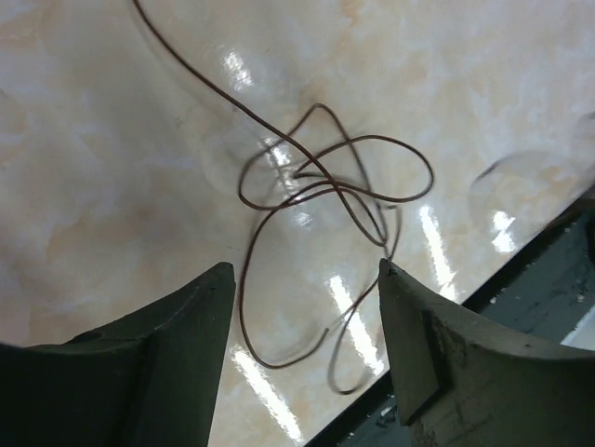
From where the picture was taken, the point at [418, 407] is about 95 mm away.
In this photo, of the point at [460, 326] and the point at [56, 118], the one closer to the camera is the point at [460, 326].
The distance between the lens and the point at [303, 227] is 182 mm.
